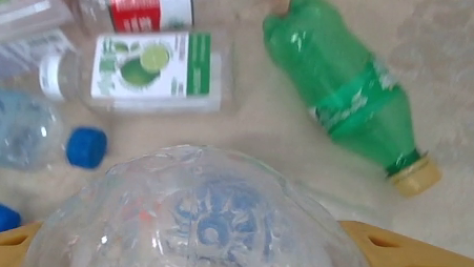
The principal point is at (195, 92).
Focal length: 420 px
Determine the 3D coordinates of the green-labelled bottle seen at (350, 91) in the camera frame, defined as x right, y down, z forward, and express them in millimetres.
Answer: (103, 0, 274)
